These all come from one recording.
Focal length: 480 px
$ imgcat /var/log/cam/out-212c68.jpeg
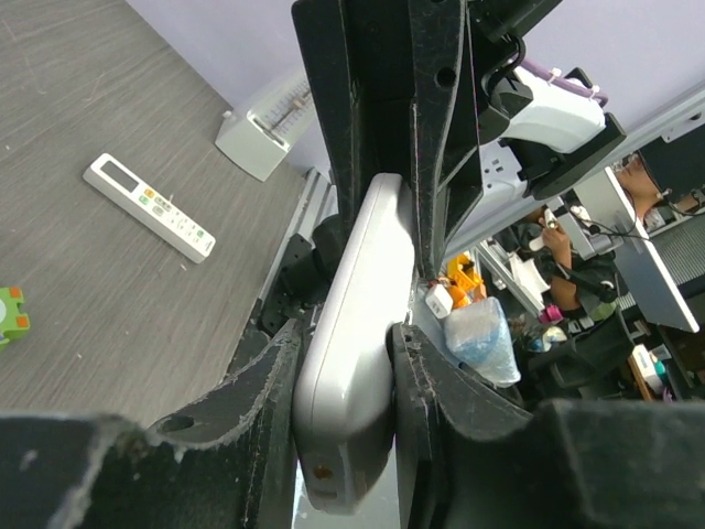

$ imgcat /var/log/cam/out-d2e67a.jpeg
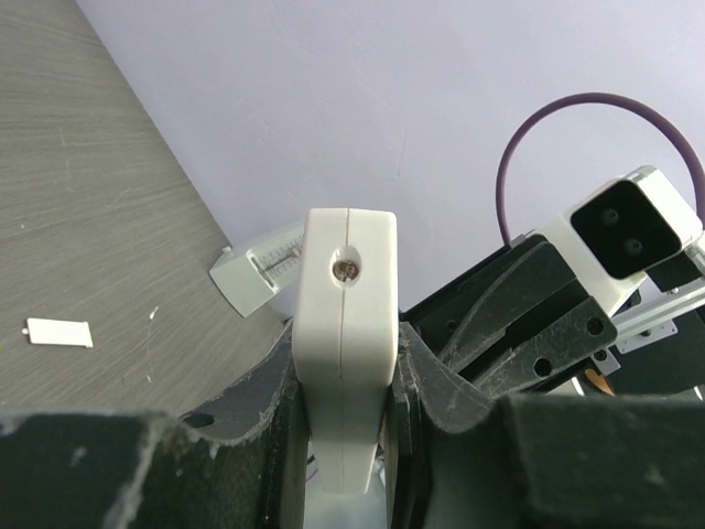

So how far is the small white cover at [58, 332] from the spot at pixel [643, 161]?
~83.3cm
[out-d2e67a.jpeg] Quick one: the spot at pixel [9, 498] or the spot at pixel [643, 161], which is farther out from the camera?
the spot at pixel [643, 161]
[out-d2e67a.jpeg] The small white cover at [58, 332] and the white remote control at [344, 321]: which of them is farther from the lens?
the small white cover
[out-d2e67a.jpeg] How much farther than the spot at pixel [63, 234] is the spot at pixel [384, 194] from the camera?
~31.2cm
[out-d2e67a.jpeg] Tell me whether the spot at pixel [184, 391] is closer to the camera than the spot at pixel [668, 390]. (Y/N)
Y
